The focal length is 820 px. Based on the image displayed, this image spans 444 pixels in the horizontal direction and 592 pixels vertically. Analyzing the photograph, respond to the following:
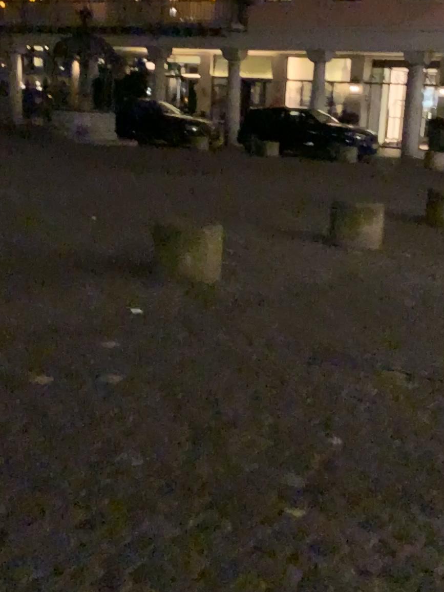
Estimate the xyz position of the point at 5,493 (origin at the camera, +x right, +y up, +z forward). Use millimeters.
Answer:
(-691, -631, 2682)

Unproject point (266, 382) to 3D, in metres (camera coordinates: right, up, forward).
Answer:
(0.21, -0.40, 3.82)

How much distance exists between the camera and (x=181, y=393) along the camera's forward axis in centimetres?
364

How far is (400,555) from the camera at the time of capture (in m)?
2.35

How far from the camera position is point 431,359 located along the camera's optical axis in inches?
166

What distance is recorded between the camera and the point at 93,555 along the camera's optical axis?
2.32 metres

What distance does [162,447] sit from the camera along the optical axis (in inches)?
120

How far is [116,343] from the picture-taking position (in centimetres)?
436

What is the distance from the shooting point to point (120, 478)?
2797mm

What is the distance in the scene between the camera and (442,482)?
2.81m

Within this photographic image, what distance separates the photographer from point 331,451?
3046 millimetres
